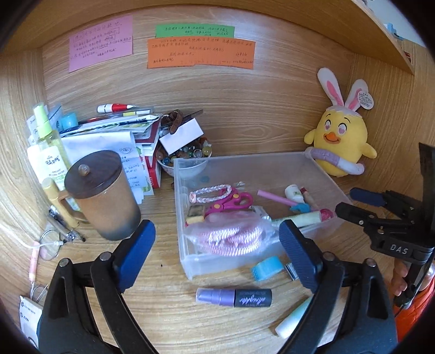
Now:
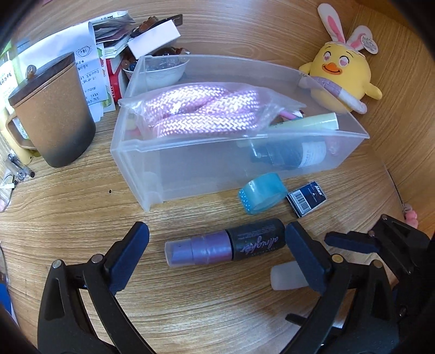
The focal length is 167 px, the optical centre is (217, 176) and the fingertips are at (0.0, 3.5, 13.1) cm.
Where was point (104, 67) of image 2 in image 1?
[143, 163]
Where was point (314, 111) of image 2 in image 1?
[315, 182]
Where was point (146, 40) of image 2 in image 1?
[176, 138]
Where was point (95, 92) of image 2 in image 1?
[137, 181]
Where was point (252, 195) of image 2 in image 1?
[259, 271]
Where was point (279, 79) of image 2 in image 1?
[286, 161]
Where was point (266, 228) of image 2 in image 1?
[259, 292]
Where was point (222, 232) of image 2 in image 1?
[232, 289]
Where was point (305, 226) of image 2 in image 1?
[295, 286]
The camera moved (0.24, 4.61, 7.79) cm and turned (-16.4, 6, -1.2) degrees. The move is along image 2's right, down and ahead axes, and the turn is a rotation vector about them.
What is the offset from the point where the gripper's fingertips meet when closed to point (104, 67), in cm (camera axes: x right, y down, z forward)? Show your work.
Same point in image 1: (143, 163)
Lens distortion: too large to triangulate
Depth ≈ 14.2 cm
Right of the camera ≈ -14.4 cm
Down from the camera ≈ -13.8 cm
From the fingertips = (right, down, depth) - fingertips = (-14.4, -13.8, 14.2) - (0.0, 3.5, 13.1) = (-14.4, -17.3, 1.1) cm
Between the fingers? no
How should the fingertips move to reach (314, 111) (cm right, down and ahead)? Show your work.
Same point in image 1: (315, 182)
Lens distortion: too large to triangulate
Depth ≈ 22.1 cm
Right of the camera ≈ 15.6 cm
Down from the camera ≈ -10.3 cm
From the fingertips = (right, down, depth) - fingertips = (15.6, -10.3, 22.1) - (0.0, 3.5, 13.1) = (15.6, -13.8, 9.0) cm
Between the fingers? no
